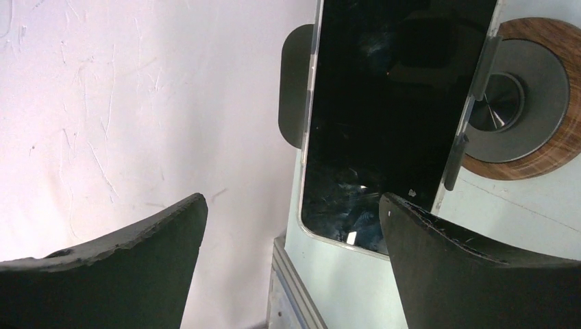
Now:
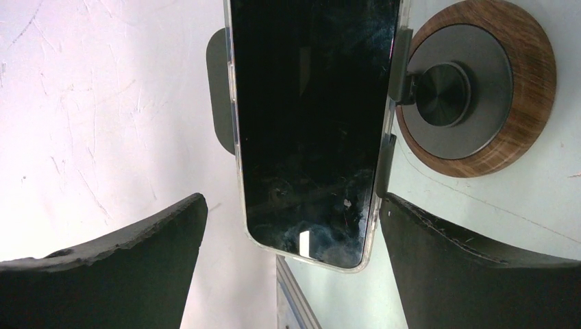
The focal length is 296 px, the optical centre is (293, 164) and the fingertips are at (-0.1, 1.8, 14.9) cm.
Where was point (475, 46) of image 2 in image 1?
[531, 59]
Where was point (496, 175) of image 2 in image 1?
[540, 179]
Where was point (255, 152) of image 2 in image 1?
[322, 141]
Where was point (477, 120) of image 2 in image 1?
[527, 126]
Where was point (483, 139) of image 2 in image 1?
[533, 144]
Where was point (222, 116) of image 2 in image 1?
[290, 104]
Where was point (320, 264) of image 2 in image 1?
[372, 254]
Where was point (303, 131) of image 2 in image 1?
[377, 125]
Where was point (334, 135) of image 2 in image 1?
[408, 129]
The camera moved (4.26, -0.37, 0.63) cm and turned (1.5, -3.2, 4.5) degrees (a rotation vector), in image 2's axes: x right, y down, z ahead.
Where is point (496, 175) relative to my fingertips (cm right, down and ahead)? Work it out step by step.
Match in image 1: (540, 179)
Lens distortion: small
Without the rotation = (540, 179) rotated by (-1.5, 3.2, -4.5) degrees = (570, 167)
Shift in x = 570 − 496 = 74 px
Pixels from centre = 570 − 293 = 277 px
Depth = (focal length × move right − pixels from centre × move ahead) ÷ shift = (296 × 4.26 − 277 × 0.63) ÷ 74 = (1260.96 − 174.51) ÷ 74 = 1086.45 ÷ 74 = 14.7 cm
Right of the camera ≈ 10.3 cm
Down from the camera ≈ 0.5 cm
Offset = (right, down, depth) − fingertips = (10.3, 0.5, 14.7) − (-0.1, 1.8, 14.9) = (10.4, -1.3, -0.2) cm
Between the fingers? no
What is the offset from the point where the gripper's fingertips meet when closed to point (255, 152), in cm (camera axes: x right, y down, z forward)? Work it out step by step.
Match in image 1: (322, 141)
Lens distortion: small
Without the rotation = (322, 141) rotated by (-1.5, 3.2, -4.5) degrees = (337, 146)
Shift in x = 337 − 255 = 82 px
Pixels from centre = 337 − 293 = 44 px
Depth = (focal length × move right − pixels from centre × move ahead) ÷ shift = (296 × 4.26 − 44 × 0.63) ÷ 82 = (1260.96 − 27.72) ÷ 82 = 1233.24 ÷ 82 = 15.0 cm
Right of the camera = (x − centre x) × depth ÷ focal length = (255 − 293) × 15.0 ÷ 296 = -1.9 cm
Down from the camera = (y − centre y) × depth ÷ focal length = (152 − 164) × 15.0 ÷ 296 = -0.6 cm
Offset = (right, down, depth) − fingertips = (-1.9, -0.6, 15.0) − (-0.1, 1.8, 14.9) = (-1.8, -2.4, 0.1) cm
Between the fingers? no
